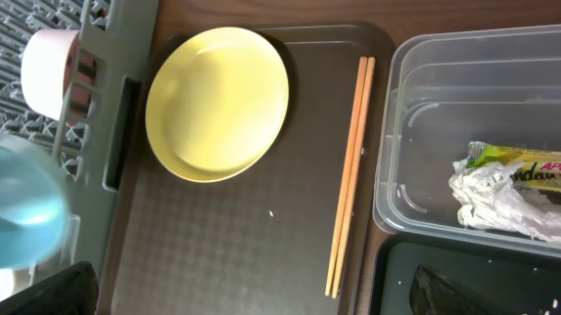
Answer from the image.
What's the fingertip-to-target distance if the target is the black tray located at (x=514, y=278)?
(1) 0.069 metres
(2) 0.135 metres
(3) 0.266 metres
Answer:
3
fingertips to the chopstick located at (x=357, y=145), forward component along the gripper's axis only?
(1) 0.458 metres
(2) 0.223 metres
(3) 0.053 metres
(4) 0.109 metres
Answer:
2
Please estimate the fingertips' distance from the brown tray located at (x=214, y=273).
(1) 0.268 metres
(2) 0.558 metres
Answer:
1
